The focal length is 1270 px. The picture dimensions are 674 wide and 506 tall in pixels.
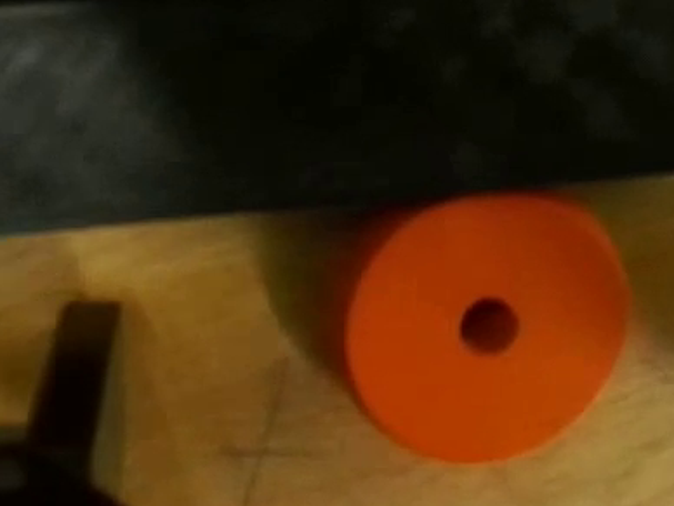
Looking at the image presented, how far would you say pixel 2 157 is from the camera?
136 mm

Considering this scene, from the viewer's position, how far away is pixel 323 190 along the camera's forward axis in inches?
5.64

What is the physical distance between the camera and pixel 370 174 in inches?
5.66

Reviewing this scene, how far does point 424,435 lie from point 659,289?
37 millimetres

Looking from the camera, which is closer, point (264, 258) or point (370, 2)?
point (370, 2)

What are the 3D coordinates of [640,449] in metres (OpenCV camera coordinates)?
(0.040, 0.026, 0.178)

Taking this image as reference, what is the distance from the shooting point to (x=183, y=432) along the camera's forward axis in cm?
16.6

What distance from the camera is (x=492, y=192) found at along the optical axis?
0.149 meters

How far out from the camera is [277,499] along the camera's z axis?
171 millimetres

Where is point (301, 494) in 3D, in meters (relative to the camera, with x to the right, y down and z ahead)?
(-0.005, 0.032, 0.172)

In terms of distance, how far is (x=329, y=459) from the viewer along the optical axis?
0.560 feet

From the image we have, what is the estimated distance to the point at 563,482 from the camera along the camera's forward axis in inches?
6.99

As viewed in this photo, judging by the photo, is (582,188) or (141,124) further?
(582,188)

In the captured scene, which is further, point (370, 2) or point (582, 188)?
point (582, 188)

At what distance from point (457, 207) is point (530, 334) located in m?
0.019

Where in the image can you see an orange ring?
(485, 327)

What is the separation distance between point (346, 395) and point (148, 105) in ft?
0.168

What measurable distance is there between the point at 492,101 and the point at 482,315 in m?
0.030
